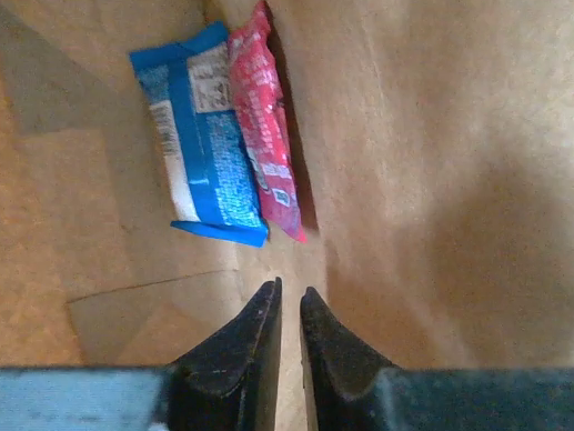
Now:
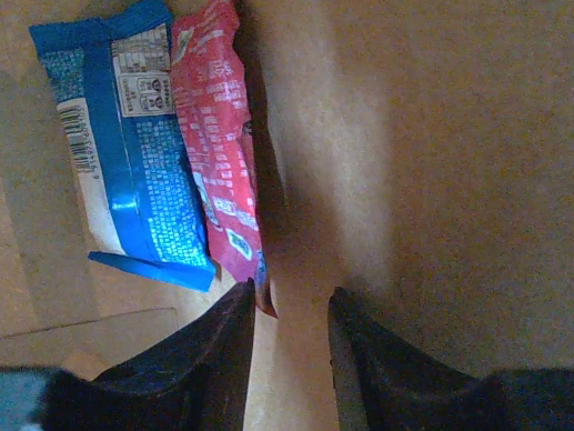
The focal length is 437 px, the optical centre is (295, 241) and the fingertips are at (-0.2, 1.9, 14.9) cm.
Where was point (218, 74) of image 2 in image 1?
[258, 66]
